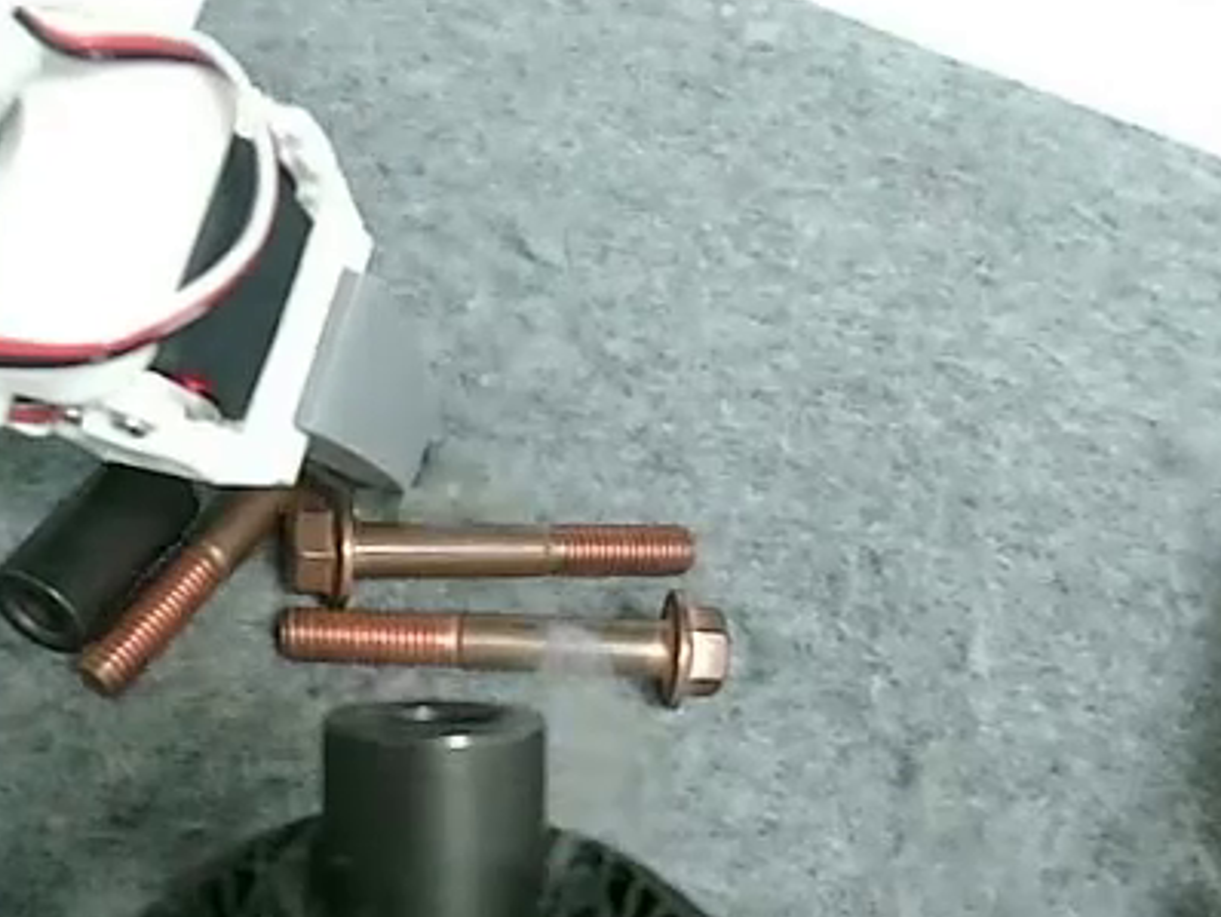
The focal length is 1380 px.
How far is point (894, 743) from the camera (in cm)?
24.5
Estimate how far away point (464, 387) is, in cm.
28.1
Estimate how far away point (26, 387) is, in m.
0.15
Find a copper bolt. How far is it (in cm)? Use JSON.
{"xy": [335, 550], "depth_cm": 23.3}
